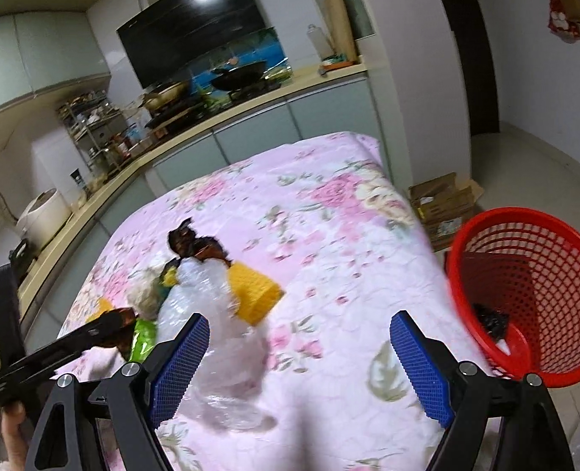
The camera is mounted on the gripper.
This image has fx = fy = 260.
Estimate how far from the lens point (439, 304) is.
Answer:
16.7cm
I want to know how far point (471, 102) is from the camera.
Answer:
151.1cm
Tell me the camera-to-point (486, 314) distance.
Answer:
27.1cm
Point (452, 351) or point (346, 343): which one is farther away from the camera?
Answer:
point (346, 343)
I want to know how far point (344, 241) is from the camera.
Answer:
25.7cm
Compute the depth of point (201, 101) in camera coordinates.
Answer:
137.5cm
